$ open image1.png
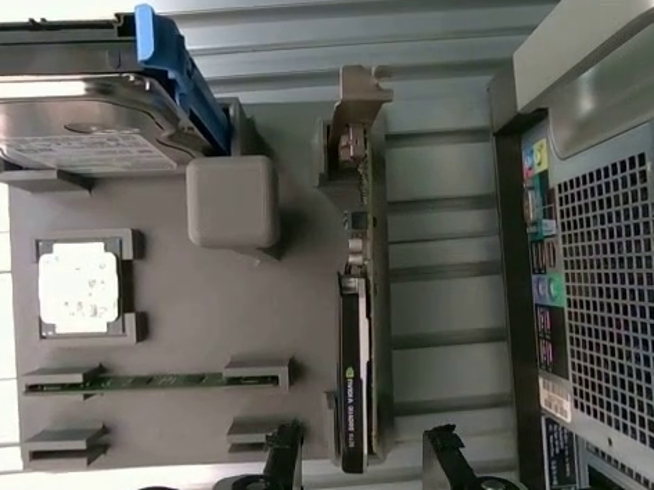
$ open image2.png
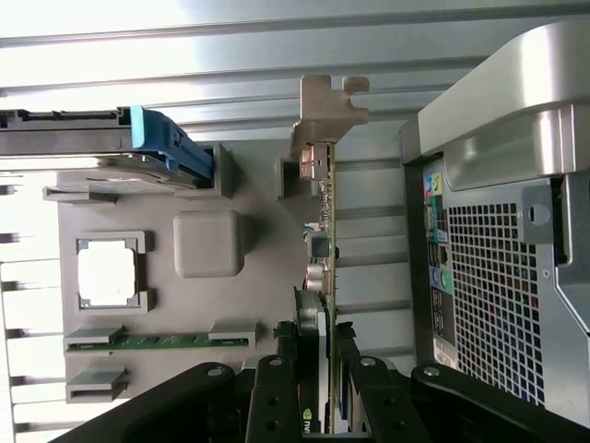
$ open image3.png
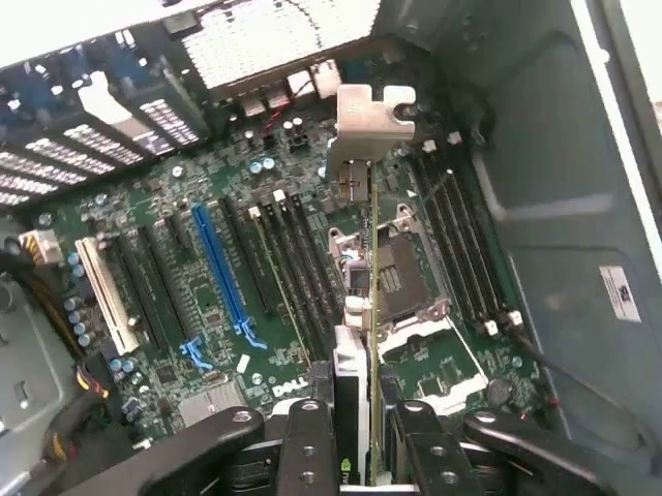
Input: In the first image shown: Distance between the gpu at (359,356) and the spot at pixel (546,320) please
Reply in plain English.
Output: Close to 4.5 inches.
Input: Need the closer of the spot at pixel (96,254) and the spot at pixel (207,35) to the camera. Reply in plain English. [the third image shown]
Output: the spot at pixel (207,35)
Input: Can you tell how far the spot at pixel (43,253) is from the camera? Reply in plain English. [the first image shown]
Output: The depth is 12.0 inches.
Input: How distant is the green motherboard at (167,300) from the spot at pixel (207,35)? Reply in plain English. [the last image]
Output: Looks like 7.1 inches.
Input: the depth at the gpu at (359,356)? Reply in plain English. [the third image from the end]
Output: Roughly 9.4 inches.
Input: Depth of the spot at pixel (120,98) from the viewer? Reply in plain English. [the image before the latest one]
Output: The spot at pixel (120,98) sits about 11.8 inches away.
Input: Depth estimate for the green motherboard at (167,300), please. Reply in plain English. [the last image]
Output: The green motherboard at (167,300) sits about 11.6 inches away.
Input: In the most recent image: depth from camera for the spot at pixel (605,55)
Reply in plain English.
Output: Maybe 6.6 inches.
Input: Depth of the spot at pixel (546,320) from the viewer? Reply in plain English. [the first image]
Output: Maybe 11.3 inches.
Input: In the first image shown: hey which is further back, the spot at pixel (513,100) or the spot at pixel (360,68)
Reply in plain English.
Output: The spot at pixel (513,100) lies farther out.
